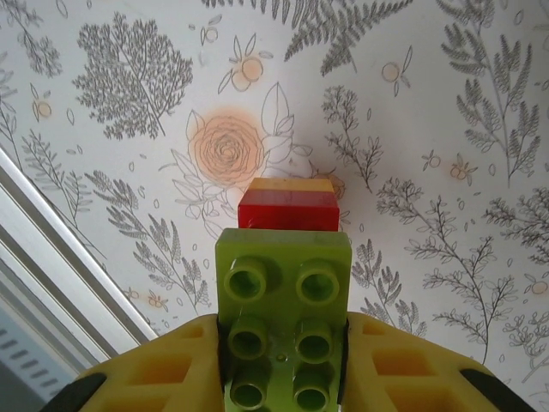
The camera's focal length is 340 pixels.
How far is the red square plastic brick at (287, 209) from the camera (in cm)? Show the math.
Actual span ≈ 2.9 cm
Edge pixels: (239, 208), (339, 211)
Span in pixels = √((339 - 239)² + (211 - 208)²) = 100 px
Depth = focal length × actual span / span in pixels = 340 × 2.9 / 100 = 9.9 cm
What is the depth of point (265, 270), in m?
0.08
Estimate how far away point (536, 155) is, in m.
0.17
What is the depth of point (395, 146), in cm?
17.4
